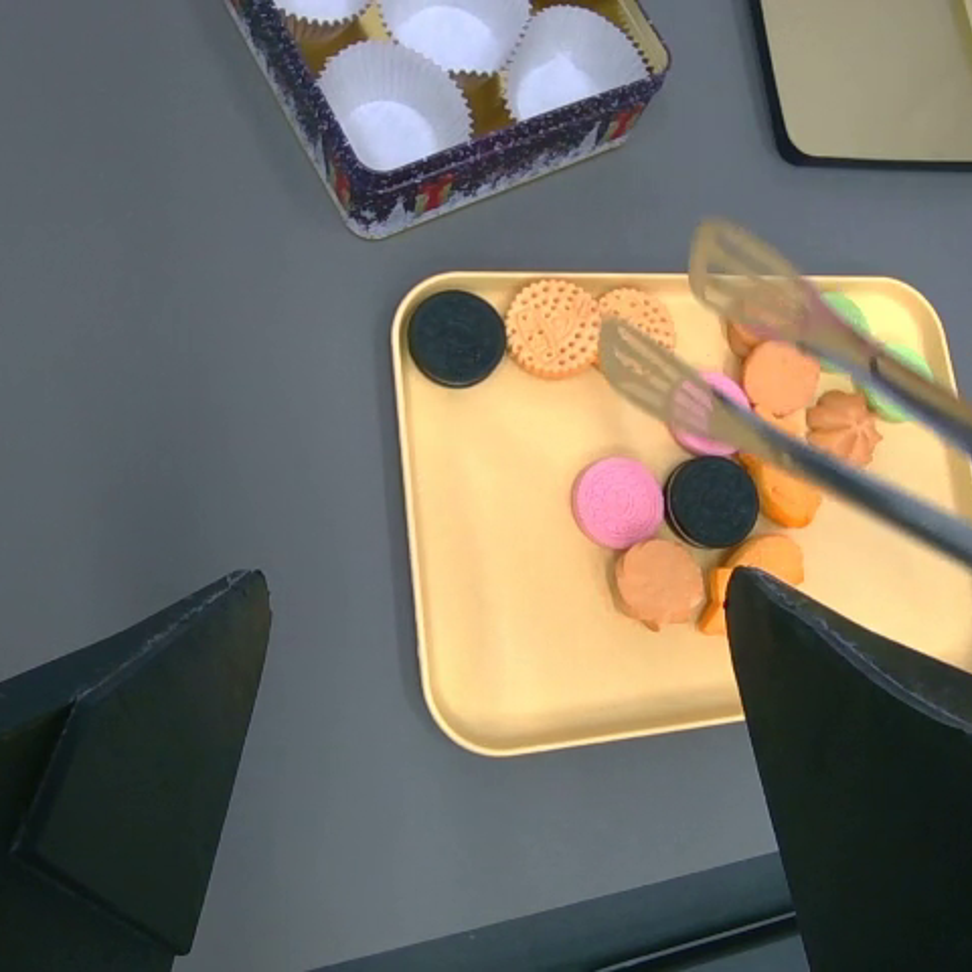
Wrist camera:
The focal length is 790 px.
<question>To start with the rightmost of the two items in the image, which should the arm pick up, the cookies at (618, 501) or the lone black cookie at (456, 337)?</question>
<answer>the cookies</answer>
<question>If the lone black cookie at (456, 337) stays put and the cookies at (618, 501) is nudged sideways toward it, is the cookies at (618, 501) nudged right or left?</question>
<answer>left</answer>
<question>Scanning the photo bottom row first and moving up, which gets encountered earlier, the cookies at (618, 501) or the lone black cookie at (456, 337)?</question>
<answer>the cookies</answer>
